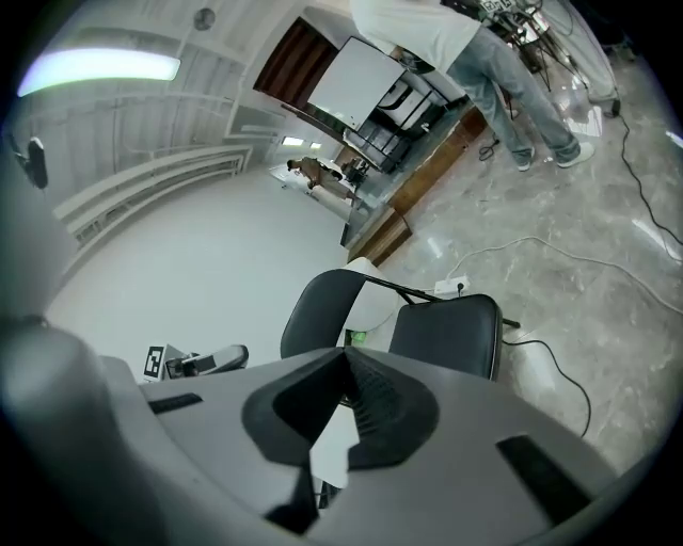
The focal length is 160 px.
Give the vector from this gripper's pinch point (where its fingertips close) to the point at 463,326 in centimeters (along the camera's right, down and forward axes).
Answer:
(36.2, 11.6, 28.4)

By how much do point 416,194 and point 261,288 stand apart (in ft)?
6.737

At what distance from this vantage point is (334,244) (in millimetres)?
2541

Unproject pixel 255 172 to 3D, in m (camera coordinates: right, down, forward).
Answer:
(-1.721, -1.934, 2.701)

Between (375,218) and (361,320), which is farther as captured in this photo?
(375,218)

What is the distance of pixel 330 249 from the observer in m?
2.397

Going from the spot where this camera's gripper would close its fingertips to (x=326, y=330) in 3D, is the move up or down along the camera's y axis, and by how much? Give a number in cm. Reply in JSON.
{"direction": "down", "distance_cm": 16.0}

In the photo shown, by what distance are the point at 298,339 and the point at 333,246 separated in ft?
6.726

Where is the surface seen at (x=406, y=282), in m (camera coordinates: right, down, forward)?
(0.558, 0.113, 1.348)

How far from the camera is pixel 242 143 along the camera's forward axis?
206.4 centimetres

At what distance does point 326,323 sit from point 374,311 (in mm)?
792

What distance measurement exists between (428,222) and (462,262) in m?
0.699

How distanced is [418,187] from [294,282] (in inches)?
72.91

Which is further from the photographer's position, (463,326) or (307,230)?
(307,230)

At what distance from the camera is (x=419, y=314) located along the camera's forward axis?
0.571m

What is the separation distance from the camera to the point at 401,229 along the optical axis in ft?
5.501

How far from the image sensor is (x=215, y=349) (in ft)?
2.868

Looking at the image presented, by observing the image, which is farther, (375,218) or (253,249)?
(375,218)

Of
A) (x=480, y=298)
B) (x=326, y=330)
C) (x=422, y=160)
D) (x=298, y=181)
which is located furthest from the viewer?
(x=298, y=181)

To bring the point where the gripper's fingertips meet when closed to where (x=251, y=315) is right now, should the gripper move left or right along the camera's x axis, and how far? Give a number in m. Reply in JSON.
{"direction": "left", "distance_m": 0.734}

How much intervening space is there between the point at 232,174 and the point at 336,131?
2344 millimetres

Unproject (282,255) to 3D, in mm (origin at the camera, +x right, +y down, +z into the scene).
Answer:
(-690, -159, 1791)

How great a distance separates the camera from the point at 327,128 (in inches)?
114.01

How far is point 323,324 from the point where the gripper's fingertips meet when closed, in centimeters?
46.6

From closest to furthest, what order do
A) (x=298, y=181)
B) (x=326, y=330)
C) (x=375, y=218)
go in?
(x=326, y=330) < (x=375, y=218) < (x=298, y=181)

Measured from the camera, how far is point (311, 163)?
120.75 inches

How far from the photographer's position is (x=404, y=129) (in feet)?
6.850
